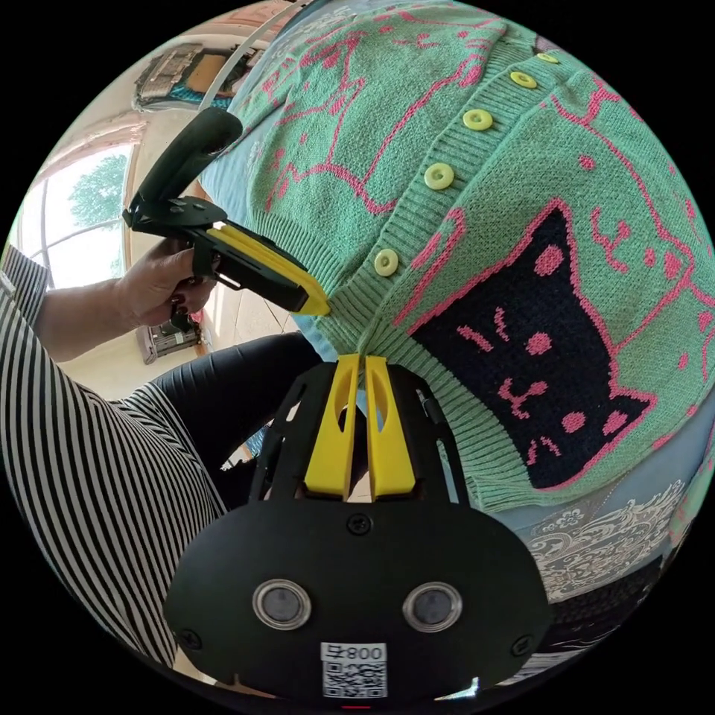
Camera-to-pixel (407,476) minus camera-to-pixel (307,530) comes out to 0.020 m.
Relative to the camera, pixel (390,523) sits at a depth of 0.045 m.
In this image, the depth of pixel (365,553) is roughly 0.038 m.
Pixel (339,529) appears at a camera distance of 0.043 m.
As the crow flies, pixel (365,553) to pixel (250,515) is 0.032 m.
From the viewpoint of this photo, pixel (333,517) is 0.046 m away.
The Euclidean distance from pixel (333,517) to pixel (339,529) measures 0.004 m.
